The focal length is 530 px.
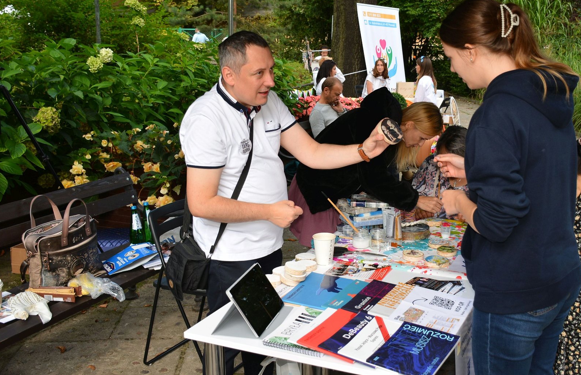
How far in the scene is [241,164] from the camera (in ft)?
7.30

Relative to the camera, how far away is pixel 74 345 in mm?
3327

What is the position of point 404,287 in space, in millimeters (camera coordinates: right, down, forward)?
(454, 396, 2078)

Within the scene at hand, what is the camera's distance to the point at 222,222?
224 cm

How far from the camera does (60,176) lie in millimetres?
4216

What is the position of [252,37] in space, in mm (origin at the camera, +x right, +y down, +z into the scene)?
(-158, -626, 2188)

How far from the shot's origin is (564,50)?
1163 centimetres

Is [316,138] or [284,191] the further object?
[316,138]

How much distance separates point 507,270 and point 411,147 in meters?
2.03

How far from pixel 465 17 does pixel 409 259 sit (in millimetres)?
1183

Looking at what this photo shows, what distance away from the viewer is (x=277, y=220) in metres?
2.13

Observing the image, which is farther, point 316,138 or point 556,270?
point 316,138

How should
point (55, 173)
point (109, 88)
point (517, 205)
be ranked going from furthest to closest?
point (109, 88), point (55, 173), point (517, 205)

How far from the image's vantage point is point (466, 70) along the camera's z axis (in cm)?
158

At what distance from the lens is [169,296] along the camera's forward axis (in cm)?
403

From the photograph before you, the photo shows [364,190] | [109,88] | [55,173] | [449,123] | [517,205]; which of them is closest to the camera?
[517,205]

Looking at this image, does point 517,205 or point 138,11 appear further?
point 138,11

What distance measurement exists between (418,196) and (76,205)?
2237 mm

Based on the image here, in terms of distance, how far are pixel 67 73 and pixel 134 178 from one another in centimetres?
107

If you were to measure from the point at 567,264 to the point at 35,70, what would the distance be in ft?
13.0

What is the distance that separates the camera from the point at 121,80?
14.8 ft

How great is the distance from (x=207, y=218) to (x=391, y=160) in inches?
61.1

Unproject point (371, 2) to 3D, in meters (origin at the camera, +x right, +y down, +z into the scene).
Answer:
(1.48, -3.38, 9.53)
